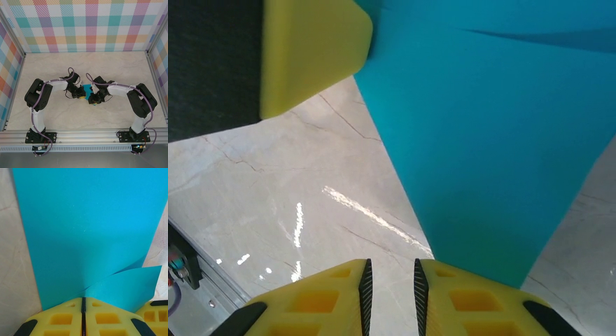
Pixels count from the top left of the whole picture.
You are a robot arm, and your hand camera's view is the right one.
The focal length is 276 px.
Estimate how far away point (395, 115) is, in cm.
9.0
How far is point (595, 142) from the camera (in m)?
0.063
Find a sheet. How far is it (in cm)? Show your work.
Pixel: (483, 140)
Endpoints: (384, 143), (608, 143)
Apparent span = 608 − 384 = 224 px
Actual span ≈ 6.2 cm
Distance from the camera = focal length × actual span ÷ apparent span = 276 × 6.2 ÷ 224 = 7.6 cm
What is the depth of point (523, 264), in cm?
8.3
